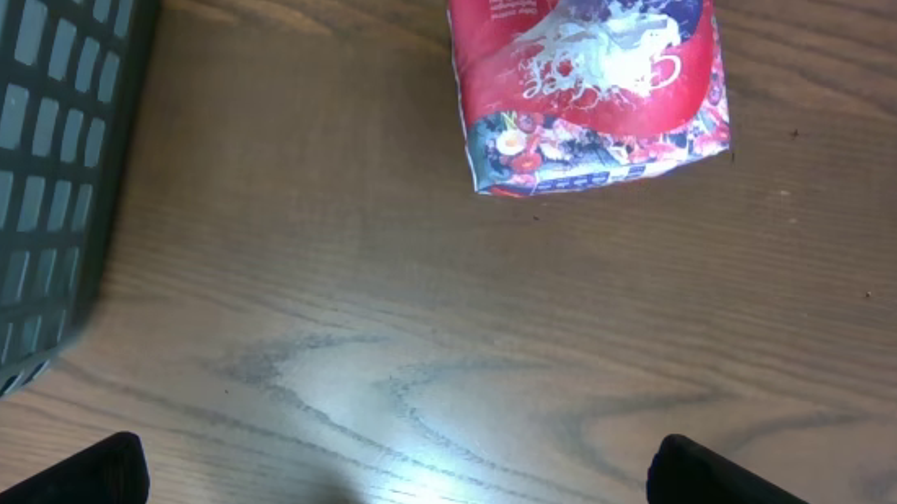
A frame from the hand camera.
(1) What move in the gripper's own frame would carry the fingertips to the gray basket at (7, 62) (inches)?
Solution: left: 6.1 inches; up: 2.3 inches; forward: 6.1 inches
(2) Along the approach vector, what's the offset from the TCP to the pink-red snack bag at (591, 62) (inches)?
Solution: ~8.3 inches
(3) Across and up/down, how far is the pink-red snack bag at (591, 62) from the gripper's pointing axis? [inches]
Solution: right: 3.9 inches; up: 2.1 inches
